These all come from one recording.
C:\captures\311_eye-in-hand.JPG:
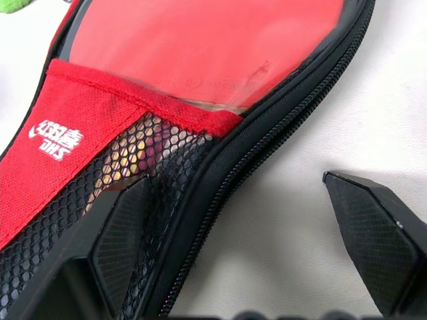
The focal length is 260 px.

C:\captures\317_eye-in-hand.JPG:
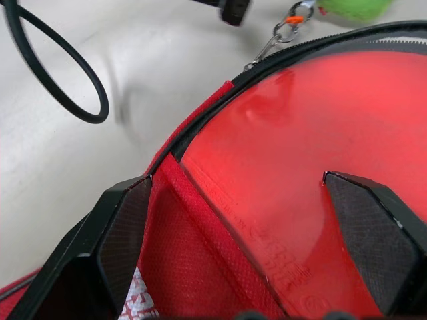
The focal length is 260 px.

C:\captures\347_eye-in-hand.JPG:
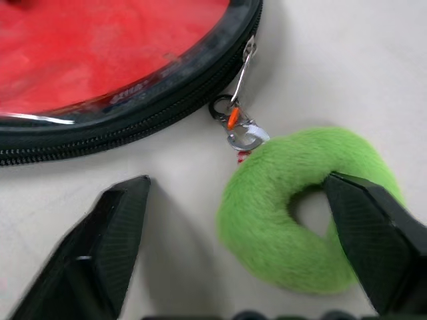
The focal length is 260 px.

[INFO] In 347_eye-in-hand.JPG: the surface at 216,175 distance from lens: 105 millimeters
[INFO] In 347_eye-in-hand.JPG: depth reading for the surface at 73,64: 109 millimeters
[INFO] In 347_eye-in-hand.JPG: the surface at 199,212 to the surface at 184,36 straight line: 76 millimeters
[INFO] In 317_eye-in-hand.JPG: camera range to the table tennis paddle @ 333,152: 108 millimeters
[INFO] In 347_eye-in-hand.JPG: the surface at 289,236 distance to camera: 86 millimeters
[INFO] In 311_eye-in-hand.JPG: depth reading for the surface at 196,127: 94 millimeters
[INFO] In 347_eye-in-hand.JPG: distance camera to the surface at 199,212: 99 millimeters
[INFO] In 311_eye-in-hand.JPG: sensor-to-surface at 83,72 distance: 136 millimeters
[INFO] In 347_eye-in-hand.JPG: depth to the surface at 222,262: 92 millimeters
